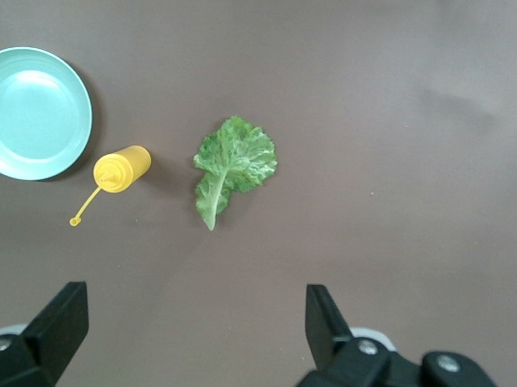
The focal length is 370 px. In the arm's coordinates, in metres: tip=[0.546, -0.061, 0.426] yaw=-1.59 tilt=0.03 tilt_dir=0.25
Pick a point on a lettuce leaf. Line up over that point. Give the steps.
Lettuce leaf: at (232, 166)
Spot straight below the gripper: (217, 172)
Gap right in the picture ~ 0.024 m
Gap up in the picture ~ 0.010 m
Picture right, in the arm's axes = (cos(yaw), sin(yaw)) = (cos(-1.59), sin(-1.59)) = (-0.019, -1.000)
Picture up, in the arm's axes = (-sin(yaw), cos(yaw)) = (1.000, -0.019)
Move = gap right * picture right + gap up * picture up = 0.024 * (-0.019, -1.000) + 0.010 * (1.000, -0.019) = (0.010, -0.024) m
New position = tip + move = (0.546, -0.061) + (0.010, -0.024) = (0.556, -0.085) m
Length of the move = sqrt(0.010**2 + (-0.024)**2) = 0.026 m
Lined up before moving (within 0.02 m)? 0.026 >= 0.02, so no
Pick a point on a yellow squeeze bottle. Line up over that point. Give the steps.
Yellow squeeze bottle: at (121, 167)
Spot straight below the gripper: (217, 172)
Gap right in the picture ~ -0.110 m
Gap up in the picture ~ 0.024 m
Picture right, in the arm's axes = (cos(yaw), sin(yaw)) = (cos(-1.59), sin(-1.59)) = (-0.019, -1.000)
Picture up, in the arm's axes = (-sin(yaw), cos(yaw)) = (1.000, -0.019)
Move = gap right * picture right + gap up * picture up = -0.110 * (-0.019, -1.000) + 0.024 * (1.000, -0.019) = (0.026, 0.110) m
New position = tip + move = (0.546, -0.061) + (0.026, 0.110) = (0.572, 0.049) m
Length of the move = sqrt(0.026**2 + 0.110**2) = 0.113 m
Lined up before moving (within 0.02 m)? 0.113 >= 0.02, so no
